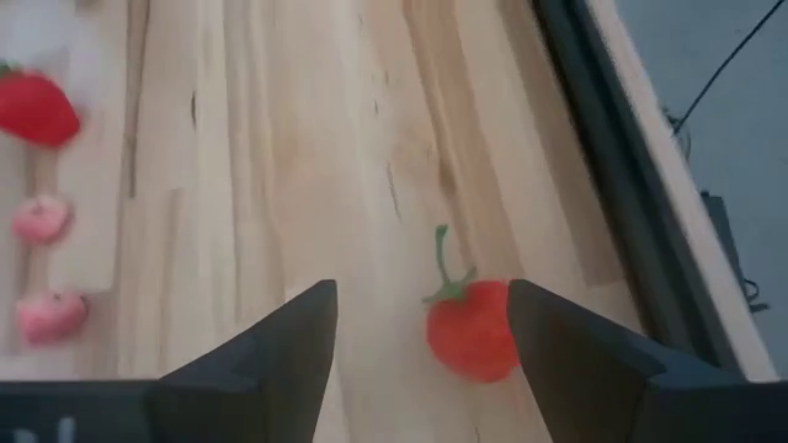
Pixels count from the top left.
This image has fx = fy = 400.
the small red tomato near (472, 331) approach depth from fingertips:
1 inch
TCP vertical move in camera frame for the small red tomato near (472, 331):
down
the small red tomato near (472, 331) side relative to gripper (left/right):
right
